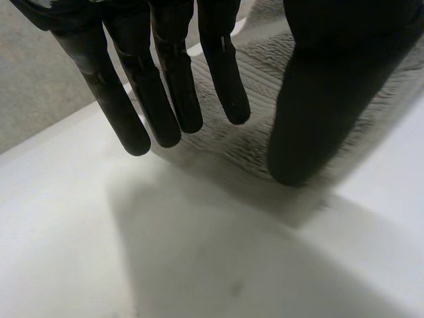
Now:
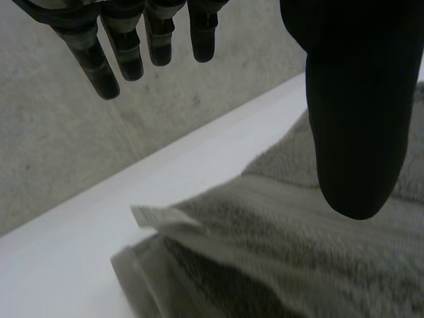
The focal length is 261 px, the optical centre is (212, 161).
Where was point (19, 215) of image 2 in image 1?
[73, 102]
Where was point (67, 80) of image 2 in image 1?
out of view
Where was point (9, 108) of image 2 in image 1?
out of view
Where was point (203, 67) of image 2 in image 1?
out of view
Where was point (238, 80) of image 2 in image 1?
out of view
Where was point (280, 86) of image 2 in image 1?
out of view
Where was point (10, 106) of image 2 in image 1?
out of view
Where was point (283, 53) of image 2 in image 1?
out of view
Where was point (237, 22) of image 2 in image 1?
out of view
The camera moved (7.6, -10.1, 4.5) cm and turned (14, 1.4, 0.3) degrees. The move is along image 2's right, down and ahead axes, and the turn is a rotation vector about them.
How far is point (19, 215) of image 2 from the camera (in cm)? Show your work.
In image 1: (73, 102)
Lens distortion: small
Corrected for the turn = (73, 102) rotated by (-14, -1.4, -0.3) degrees = (68, 167)
Shift in x = 68 - 19 = 49 px
Pixels from centre = 68 - 212 = -144 px
Depth = (focal length · move right - pixels from centre · move ahead) / shift = (261 · 7.6 - (-144) · 4.5) / 49 = (1983.6 - (-648)) / 49 = 2631.6 / 49 = 53.7 cm
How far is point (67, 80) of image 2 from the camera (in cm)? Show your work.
In image 1: out of view, so can't triangulate
Depth by eye ≈ 55.4 cm
